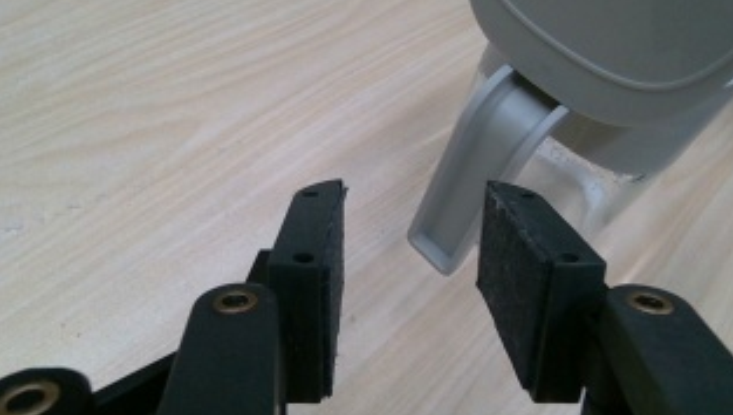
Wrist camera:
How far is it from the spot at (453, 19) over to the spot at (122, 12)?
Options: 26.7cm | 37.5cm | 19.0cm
19.0cm
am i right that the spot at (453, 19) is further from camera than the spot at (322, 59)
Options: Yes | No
Yes
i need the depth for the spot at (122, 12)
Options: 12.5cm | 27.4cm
27.4cm
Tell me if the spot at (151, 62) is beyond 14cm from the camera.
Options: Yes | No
Yes
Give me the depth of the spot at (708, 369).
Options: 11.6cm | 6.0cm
6.0cm
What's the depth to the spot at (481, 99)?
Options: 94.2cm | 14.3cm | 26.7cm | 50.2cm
14.3cm
